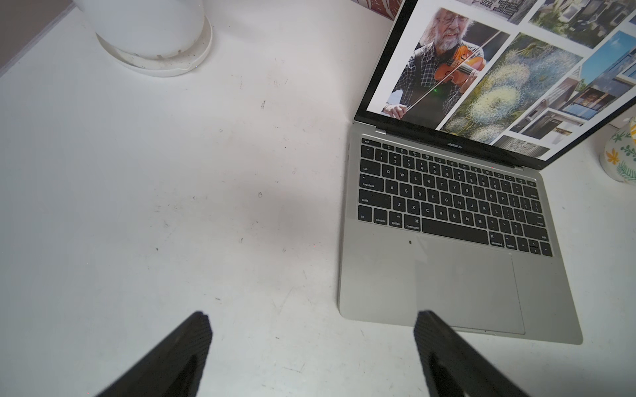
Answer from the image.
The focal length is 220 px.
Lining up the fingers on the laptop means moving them 20 cm right and 7 cm up.
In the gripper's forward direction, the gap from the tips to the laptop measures 21 cm.
